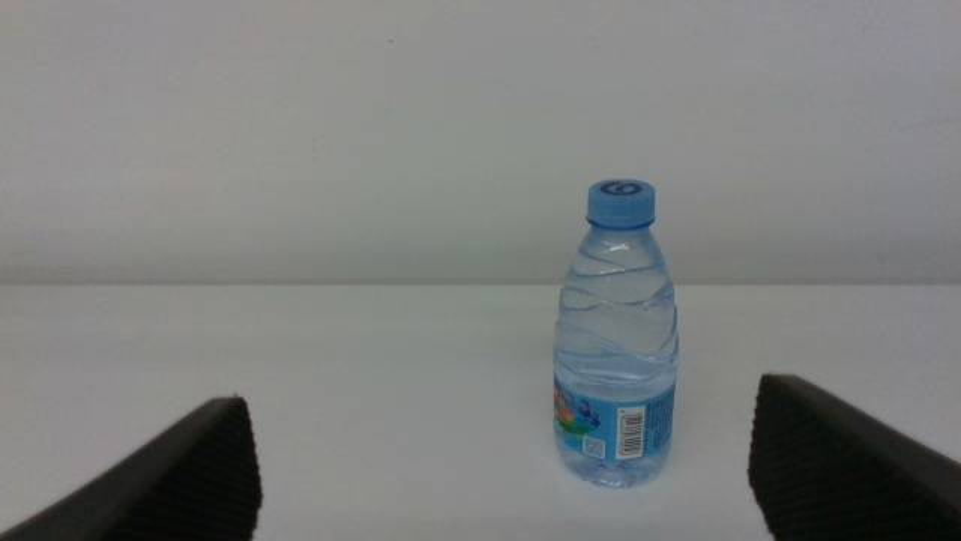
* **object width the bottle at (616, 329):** 6 centimetres
